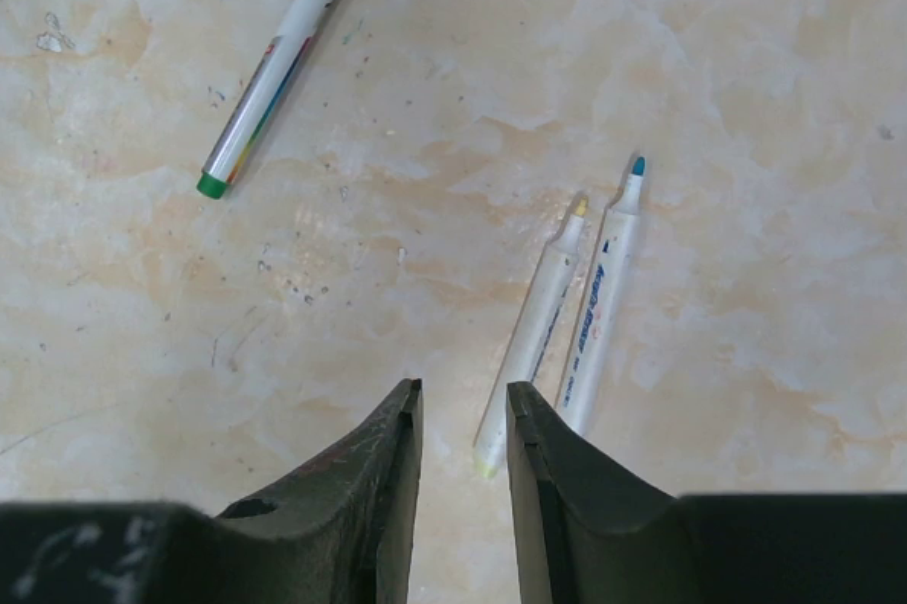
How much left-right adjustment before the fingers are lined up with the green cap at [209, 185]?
left 9.0 centimetres

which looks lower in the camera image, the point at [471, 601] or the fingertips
the point at [471, 601]

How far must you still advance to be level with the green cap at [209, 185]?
approx. 8.4 centimetres

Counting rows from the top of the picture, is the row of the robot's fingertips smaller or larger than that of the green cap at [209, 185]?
larger

